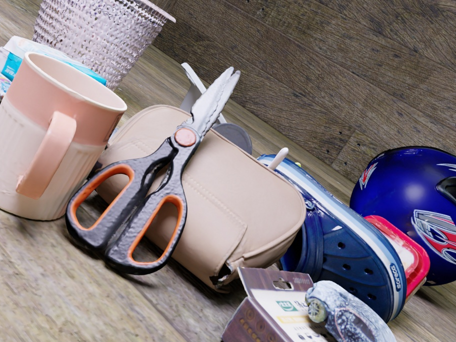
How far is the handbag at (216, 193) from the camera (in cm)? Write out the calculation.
Endpoints: (118, 129), (282, 256)
True size ~ 20.8 cm
Size in the image = sqrt((282 - 118)**2 + (256 - 129)**2) = 207 px
Focal length ~ 460 px
Distance from the camera = focal length * true size / size in the image = 460 * 20.8 / 207 = 46.2 cm
